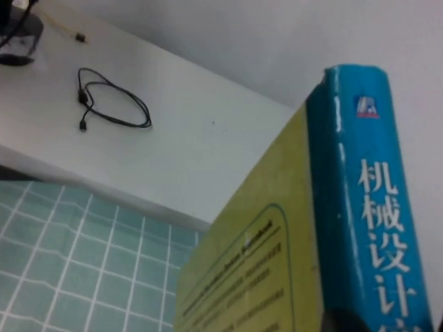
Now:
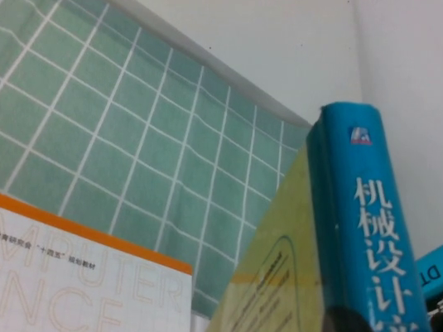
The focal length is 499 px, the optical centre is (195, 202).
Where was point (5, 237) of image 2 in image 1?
out of view
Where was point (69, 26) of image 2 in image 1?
[93, 234]
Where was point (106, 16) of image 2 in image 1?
[118, 217]
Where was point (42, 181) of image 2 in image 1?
out of view
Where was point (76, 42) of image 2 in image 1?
[101, 245]
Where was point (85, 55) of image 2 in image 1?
[109, 253]
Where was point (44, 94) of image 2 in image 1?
[85, 294]
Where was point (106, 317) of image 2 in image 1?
out of view
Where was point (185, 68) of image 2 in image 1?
[185, 240]
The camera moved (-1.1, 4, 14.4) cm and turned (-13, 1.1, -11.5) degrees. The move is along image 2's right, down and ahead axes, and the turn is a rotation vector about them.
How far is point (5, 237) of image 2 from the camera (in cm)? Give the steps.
Same point in image 1: out of view, so can't triangulate
Estimated depth ≈ 31.3 cm
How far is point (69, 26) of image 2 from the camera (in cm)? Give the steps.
Same point in image 1: (93, 234)
Lens distortion: small
Corrected for the turn = (93, 234) rotated by (13, -1.1, 11.5) degrees = (88, 98)
Shift in y = 98 − 26 = 72 px
Pixels from centre = 98 − 202 = -104 px
Depth = (focal length × move down − pixels from centre × move ahead) ÷ shift = (499 × 4 − (-104) × 14.4) ÷ 72 = (1996 − (-1497.6)) ÷ 72 = 3493.6 ÷ 72 = 48.5 cm
